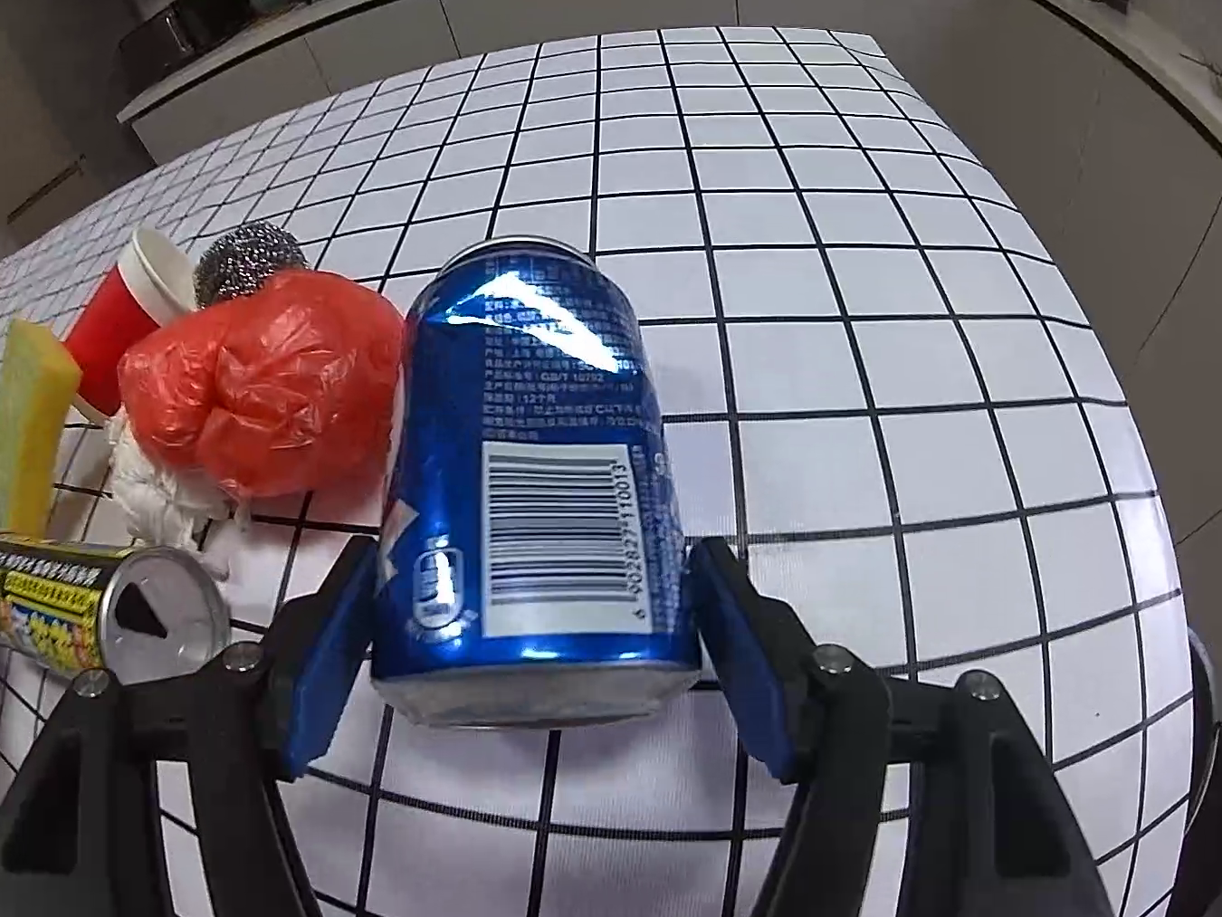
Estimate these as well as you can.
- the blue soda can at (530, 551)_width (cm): 5.4
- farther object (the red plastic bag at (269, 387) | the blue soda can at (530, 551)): red plastic bag
